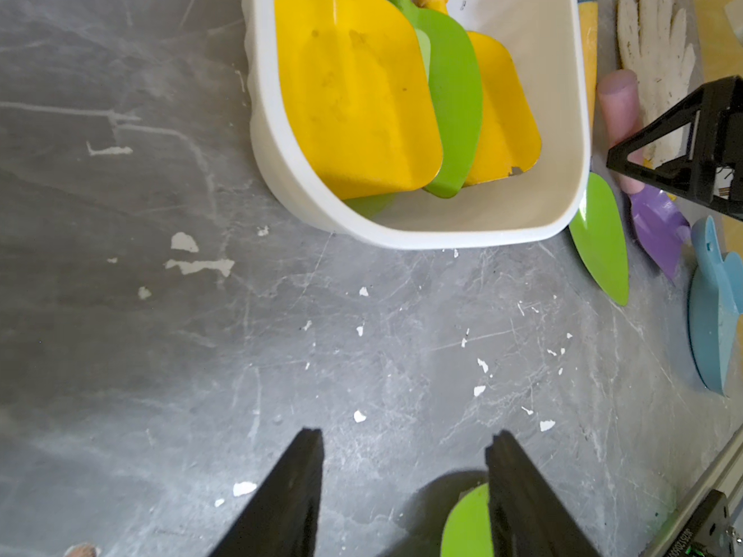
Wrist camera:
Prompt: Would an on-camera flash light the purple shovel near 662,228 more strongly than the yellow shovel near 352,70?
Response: no

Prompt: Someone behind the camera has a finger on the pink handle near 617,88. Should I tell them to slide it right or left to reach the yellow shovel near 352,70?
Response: left

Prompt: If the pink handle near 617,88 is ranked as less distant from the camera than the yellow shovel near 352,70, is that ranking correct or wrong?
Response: wrong

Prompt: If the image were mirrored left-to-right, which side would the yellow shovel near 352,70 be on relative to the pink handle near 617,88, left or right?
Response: right

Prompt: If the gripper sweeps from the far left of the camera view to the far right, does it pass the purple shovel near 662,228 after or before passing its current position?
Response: after

